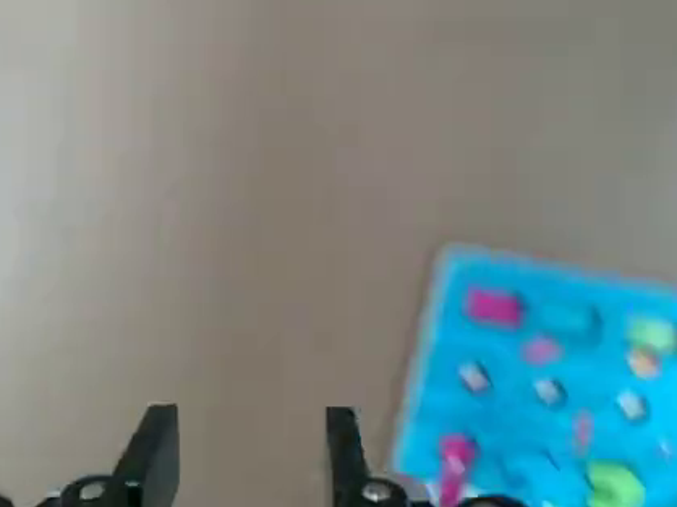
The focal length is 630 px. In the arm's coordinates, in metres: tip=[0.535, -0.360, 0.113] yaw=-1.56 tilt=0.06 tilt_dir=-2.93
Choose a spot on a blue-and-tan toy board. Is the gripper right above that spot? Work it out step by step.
Blue-and-tan toy board: pixel (627, 407)
Where the gripper would land: (268, 304)
Error right in the image ≈ 0.156 m
Error up in the image ≈ -0.047 m
Image right, in the arm's axes = (cos(yaw), sin(yaw)) = (cos(-1.56), sin(-1.56)) = (0.011, -1.000)
Image up, in the arm's axes = (-sin(yaw), cos(yaw)) = (1.000, 0.011)
Move = error right × image right + error up × image up = 0.156 × (0.011, -1.000) + (-0.047) × (1.000, 0.011) = (-0.045, -0.157) m
New position = tip + move = (0.535, -0.360) + (-0.045, -0.157) = (0.490, -0.517) m
Length of the move = √((-0.045)² + (-0.157)²) = 0.163 m
Lined up (within 0.02 m)? 0.163 ≥ 0.02, so no
